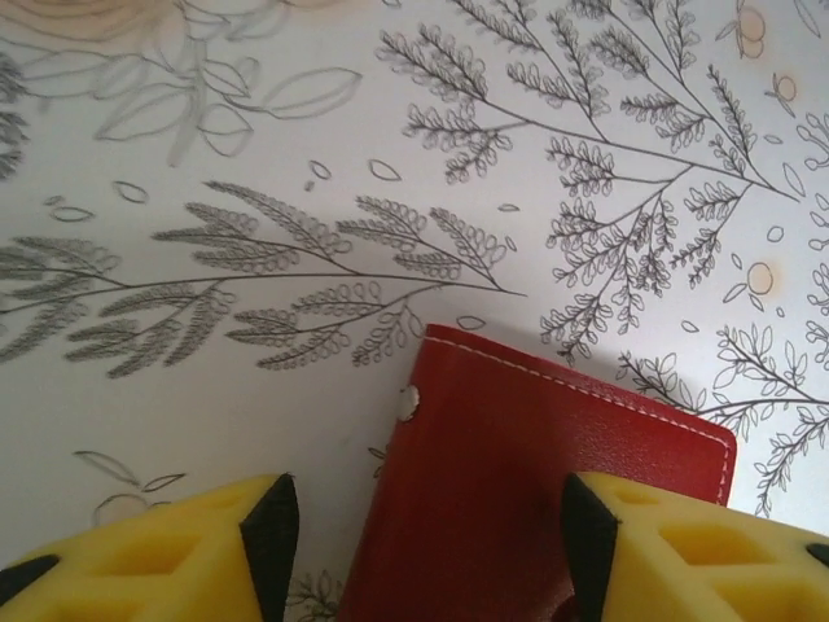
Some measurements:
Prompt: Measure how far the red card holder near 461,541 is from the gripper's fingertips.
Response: 0.011 metres

